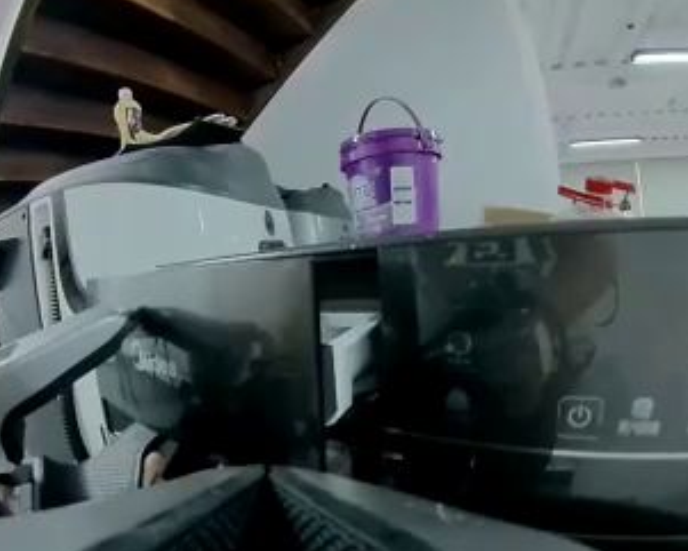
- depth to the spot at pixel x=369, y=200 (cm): 53.2
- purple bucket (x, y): x=392, y=181
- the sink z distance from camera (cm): no sink in this image
